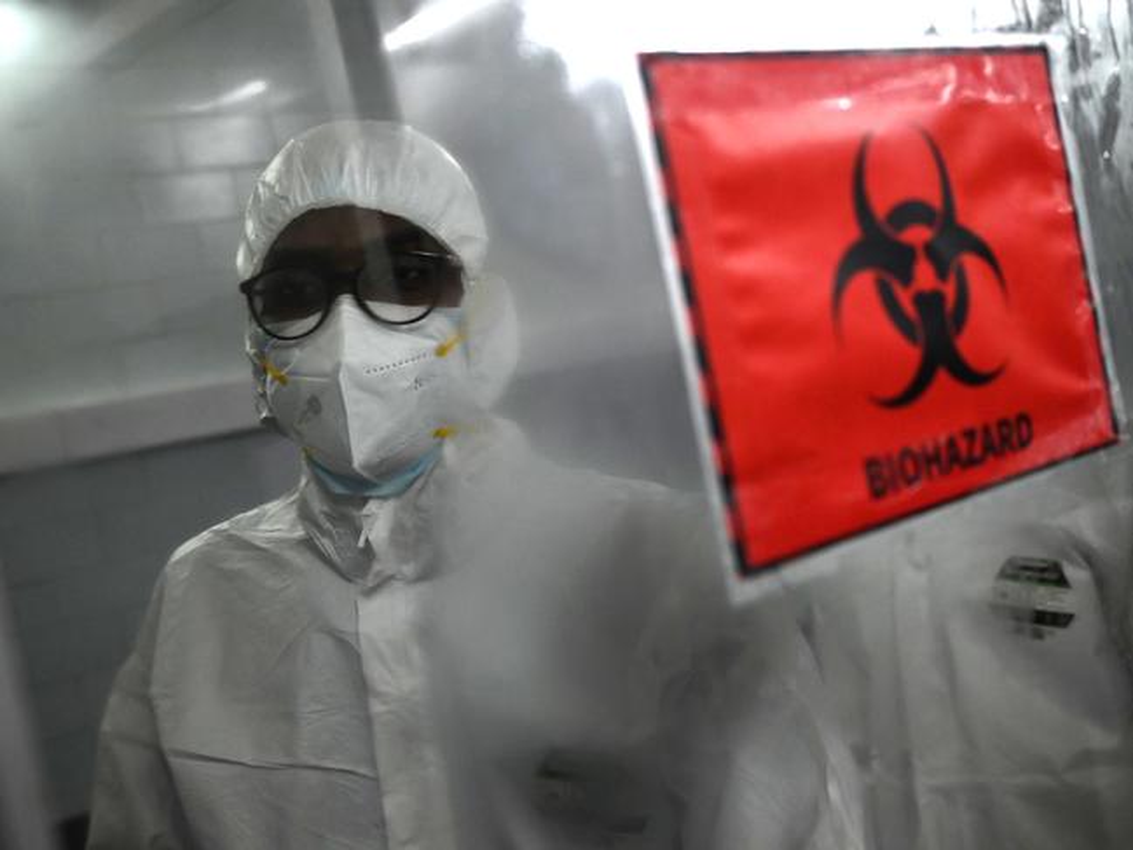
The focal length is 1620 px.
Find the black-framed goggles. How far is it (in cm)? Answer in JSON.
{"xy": [365, 283], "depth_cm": 96.4}
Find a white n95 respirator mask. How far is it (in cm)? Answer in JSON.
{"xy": [367, 390], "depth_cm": 96.5}
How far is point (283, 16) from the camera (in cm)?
91.4
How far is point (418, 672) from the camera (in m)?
0.99
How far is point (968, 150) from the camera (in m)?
0.99
